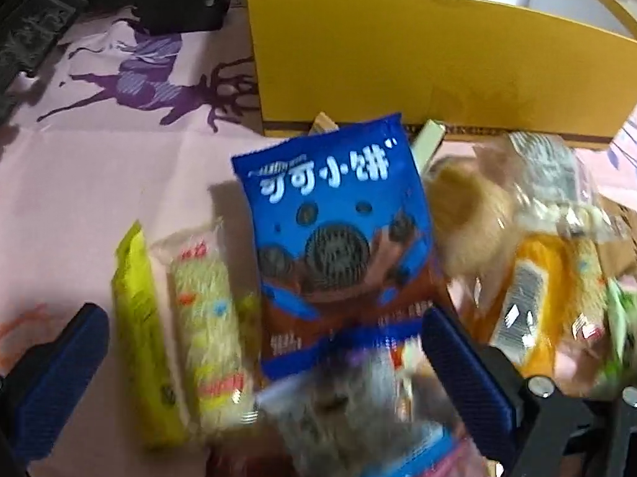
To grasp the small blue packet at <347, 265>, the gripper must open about 80 millimeters.
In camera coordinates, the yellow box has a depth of 181 millimeters.
